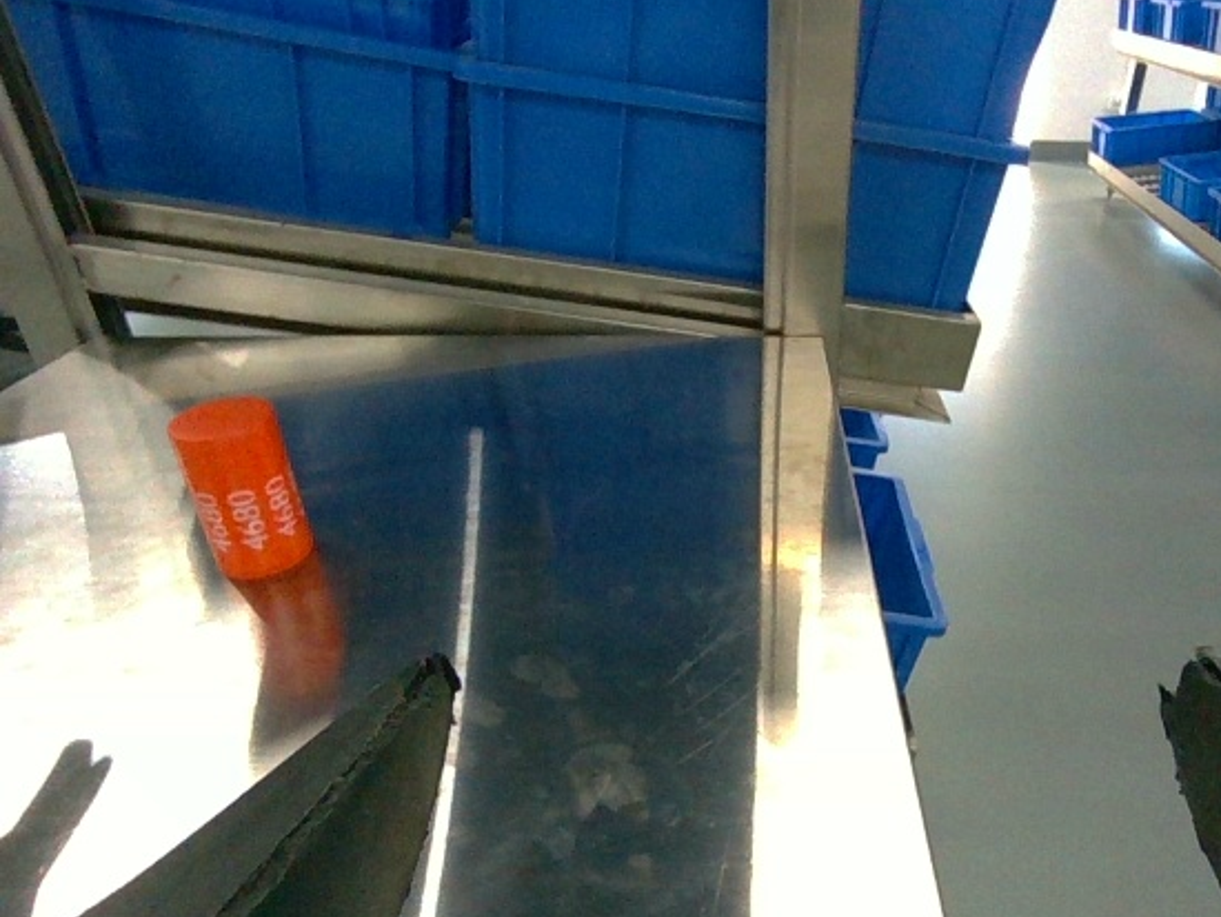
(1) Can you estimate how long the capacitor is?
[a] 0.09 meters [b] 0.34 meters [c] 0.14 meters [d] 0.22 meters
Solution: a
